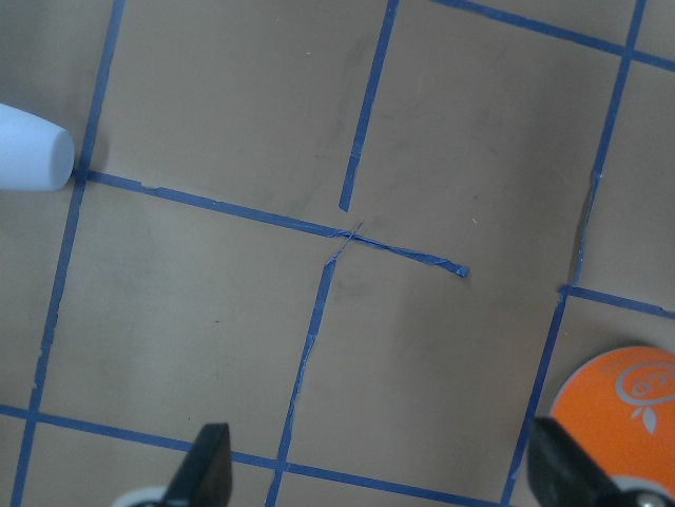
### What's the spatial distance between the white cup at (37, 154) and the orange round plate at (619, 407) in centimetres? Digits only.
52.5

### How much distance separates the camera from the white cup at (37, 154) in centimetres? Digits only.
39.5

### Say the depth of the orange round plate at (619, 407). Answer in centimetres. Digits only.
41.1

